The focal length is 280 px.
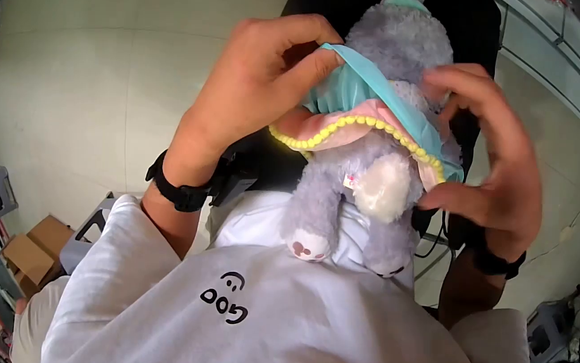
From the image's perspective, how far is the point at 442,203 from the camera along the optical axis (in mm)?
156

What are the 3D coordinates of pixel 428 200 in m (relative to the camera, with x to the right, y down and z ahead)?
(0.088, 0.012, 0.158)

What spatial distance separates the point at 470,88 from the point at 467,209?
0.077 metres

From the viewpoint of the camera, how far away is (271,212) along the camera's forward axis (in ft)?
1.089

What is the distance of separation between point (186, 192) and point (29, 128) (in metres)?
1.512

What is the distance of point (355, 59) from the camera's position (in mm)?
175

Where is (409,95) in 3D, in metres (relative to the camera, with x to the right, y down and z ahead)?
(0.118, -0.083, 0.241)

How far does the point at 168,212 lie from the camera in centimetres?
26.8

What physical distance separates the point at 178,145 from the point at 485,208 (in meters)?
0.238

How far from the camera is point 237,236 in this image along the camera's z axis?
1.149 feet

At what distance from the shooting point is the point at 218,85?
0.178 m

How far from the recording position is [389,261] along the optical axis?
291 millimetres

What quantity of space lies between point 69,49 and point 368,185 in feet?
4.341

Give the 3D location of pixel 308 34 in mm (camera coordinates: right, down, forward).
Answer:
(14, -98, 164)

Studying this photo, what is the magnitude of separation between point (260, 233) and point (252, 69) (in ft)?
0.722

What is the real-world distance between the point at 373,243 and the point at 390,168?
0.394ft

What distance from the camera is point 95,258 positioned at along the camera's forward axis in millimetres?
188

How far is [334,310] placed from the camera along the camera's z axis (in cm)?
22.9
